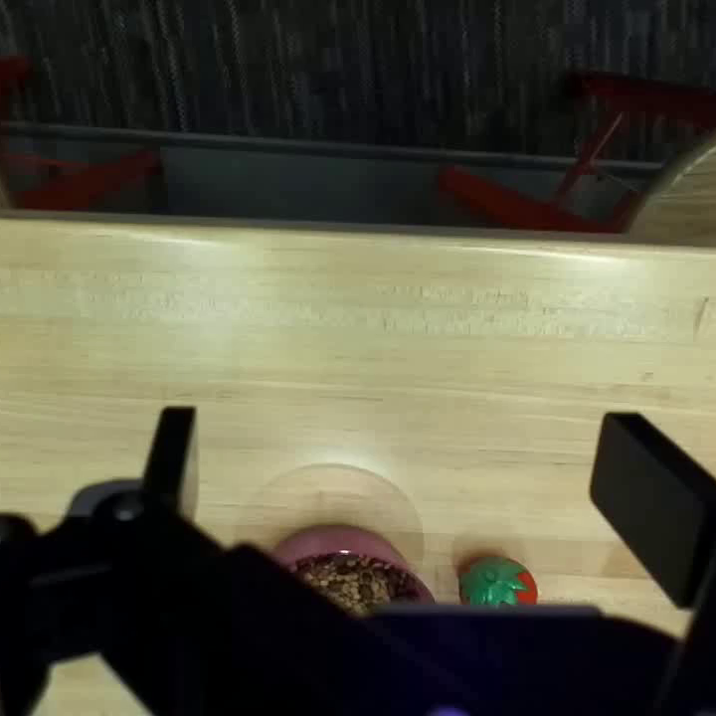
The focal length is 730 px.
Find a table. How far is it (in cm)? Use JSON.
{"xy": [265, 337], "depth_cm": 41.9}
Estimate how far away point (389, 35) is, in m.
1.223
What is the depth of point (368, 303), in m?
0.410
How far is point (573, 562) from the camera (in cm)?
45.9
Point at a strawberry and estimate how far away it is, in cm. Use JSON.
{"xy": [497, 582], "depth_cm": 42.8}
